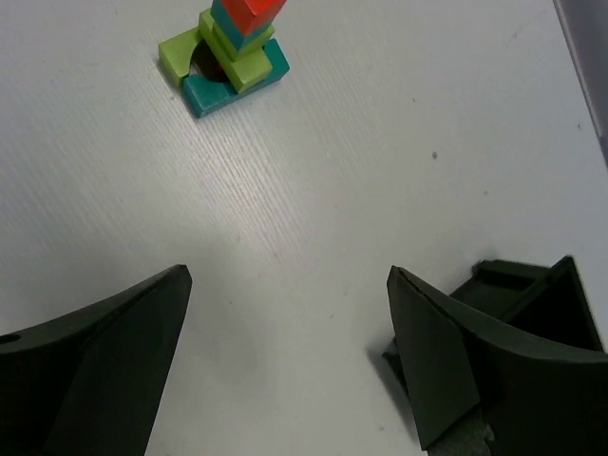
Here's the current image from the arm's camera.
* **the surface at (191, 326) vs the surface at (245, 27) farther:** The surface at (191, 326).
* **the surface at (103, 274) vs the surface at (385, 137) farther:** The surface at (385, 137).
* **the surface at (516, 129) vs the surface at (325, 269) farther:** The surface at (516, 129).
